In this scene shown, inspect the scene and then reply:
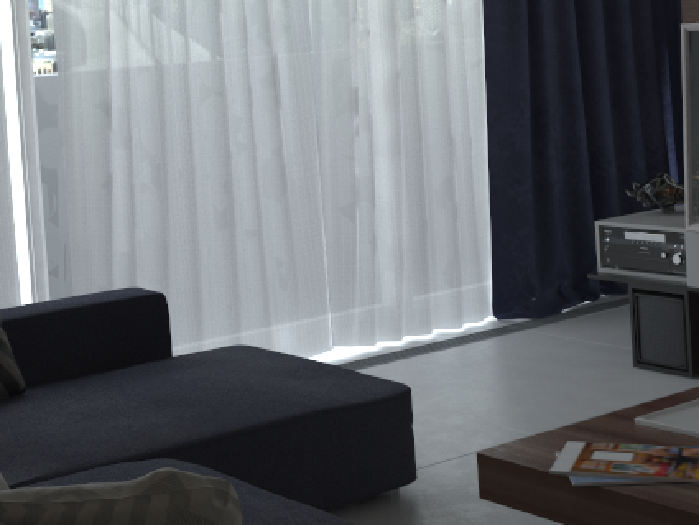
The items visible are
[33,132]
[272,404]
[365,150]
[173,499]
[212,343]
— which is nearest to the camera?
[173,499]

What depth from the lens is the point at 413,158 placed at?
5925mm

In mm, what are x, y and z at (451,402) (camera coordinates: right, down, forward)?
(331, 458, 5027)

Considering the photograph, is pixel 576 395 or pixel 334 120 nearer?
pixel 576 395

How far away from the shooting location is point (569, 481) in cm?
307

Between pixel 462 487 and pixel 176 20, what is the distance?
200 centimetres

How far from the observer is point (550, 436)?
3.36m

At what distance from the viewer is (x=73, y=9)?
4.90m

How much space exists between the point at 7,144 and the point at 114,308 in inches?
31.8

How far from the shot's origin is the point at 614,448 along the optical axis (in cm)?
321

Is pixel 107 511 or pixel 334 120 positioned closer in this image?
pixel 107 511

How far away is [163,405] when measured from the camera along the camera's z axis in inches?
150

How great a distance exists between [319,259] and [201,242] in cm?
54

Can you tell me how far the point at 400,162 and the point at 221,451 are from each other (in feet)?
7.92

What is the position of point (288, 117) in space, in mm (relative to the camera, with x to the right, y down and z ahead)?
(-229, -548, 5515)

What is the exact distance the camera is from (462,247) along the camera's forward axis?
617cm

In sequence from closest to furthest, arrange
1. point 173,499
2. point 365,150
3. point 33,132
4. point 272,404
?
point 173,499, point 272,404, point 33,132, point 365,150

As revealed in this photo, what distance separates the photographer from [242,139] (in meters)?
5.38

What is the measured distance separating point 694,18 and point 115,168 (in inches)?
80.1

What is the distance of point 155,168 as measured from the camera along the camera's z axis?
16.8 feet

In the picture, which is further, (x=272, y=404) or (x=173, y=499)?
(x=272, y=404)

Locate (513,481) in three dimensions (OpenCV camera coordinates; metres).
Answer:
(0.34, 0.45, 3.19)

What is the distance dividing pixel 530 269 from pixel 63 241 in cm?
214
